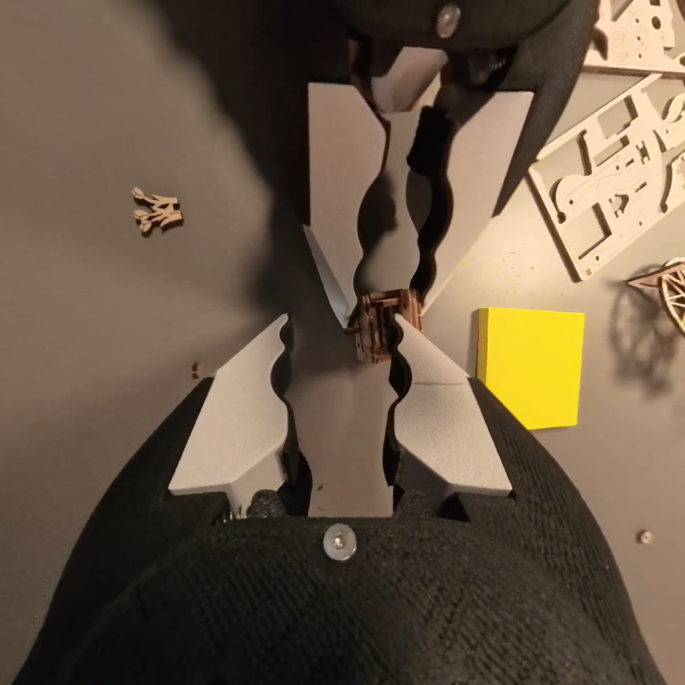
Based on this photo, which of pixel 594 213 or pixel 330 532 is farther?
pixel 594 213

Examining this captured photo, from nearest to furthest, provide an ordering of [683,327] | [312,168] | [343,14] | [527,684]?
1. [527,684]
2. [343,14]
3. [312,168]
4. [683,327]

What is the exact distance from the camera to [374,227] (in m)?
0.164

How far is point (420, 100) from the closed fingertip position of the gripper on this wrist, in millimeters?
133

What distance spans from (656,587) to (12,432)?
17.78 inches

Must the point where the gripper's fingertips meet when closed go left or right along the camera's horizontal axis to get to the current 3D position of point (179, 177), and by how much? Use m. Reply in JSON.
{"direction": "left", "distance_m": 0.078}

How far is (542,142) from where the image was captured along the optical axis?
10.0cm

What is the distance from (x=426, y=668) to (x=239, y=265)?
0.152 metres

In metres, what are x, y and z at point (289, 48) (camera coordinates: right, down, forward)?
(-0.014, -0.077, 0.075)

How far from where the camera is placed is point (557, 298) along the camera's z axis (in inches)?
7.75

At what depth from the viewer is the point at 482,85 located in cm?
9.3

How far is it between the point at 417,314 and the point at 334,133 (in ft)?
0.272

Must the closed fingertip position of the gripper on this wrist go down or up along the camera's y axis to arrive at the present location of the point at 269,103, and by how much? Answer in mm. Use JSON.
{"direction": "up", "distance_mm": 55}

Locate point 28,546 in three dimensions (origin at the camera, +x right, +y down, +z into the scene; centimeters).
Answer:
(-14.5, 9.4, 13.2)

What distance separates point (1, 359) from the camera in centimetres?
12.7

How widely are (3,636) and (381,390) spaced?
21.2 centimetres

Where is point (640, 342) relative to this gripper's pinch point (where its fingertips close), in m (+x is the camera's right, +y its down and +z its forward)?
(0.226, 0.013, 0.064)

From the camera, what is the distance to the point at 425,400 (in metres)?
0.084

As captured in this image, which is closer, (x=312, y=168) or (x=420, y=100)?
(x=312, y=168)

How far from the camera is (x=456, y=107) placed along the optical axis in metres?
0.099

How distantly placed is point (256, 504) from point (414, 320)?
10.7 cm

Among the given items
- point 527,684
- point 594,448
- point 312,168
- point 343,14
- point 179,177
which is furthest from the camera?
point 594,448

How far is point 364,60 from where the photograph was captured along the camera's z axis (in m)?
0.085

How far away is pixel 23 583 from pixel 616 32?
1.503 ft

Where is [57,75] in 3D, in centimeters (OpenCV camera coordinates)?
(-12.5, -11.7, 12.6)

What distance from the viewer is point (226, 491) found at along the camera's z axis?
0.062m

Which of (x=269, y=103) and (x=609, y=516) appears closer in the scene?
(x=269, y=103)
